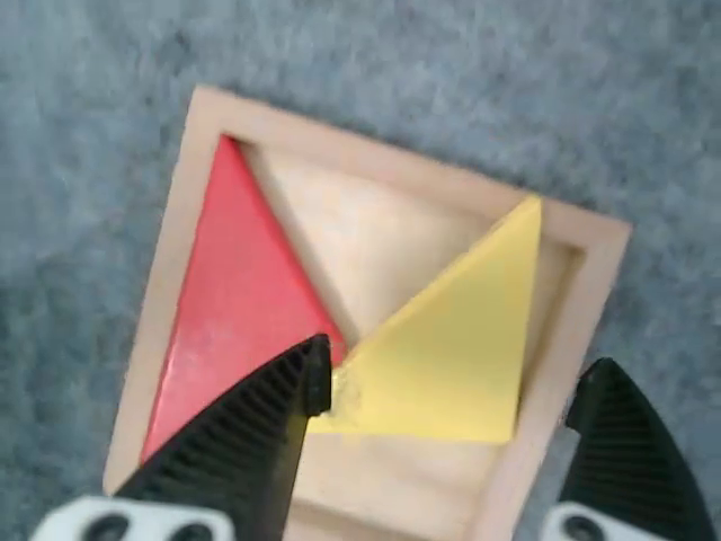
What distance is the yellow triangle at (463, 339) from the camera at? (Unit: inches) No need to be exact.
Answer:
5
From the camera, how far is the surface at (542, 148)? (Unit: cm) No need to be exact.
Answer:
14
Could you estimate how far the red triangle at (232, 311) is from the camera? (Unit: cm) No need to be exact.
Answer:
15
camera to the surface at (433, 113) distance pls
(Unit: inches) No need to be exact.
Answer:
6
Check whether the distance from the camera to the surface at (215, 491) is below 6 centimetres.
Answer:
no
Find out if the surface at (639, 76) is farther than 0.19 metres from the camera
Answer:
no
